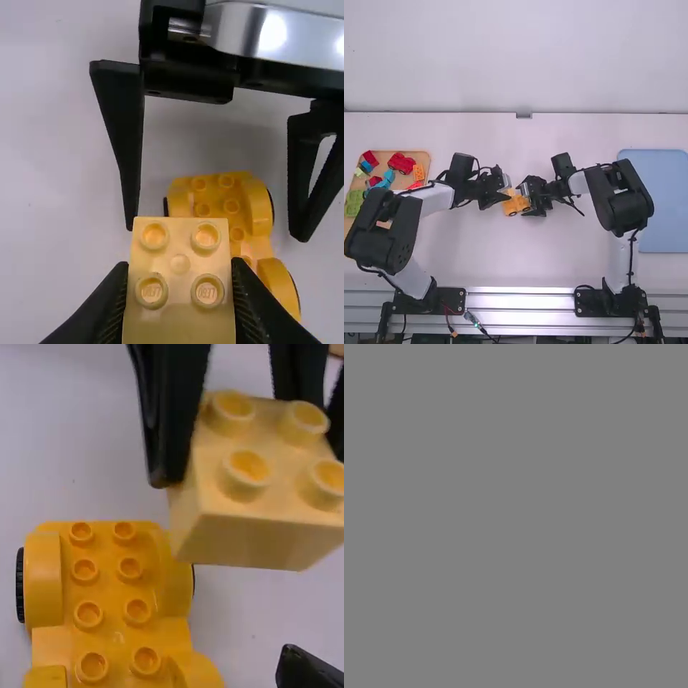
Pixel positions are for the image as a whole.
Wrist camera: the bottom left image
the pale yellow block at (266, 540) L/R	right
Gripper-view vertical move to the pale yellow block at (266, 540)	up
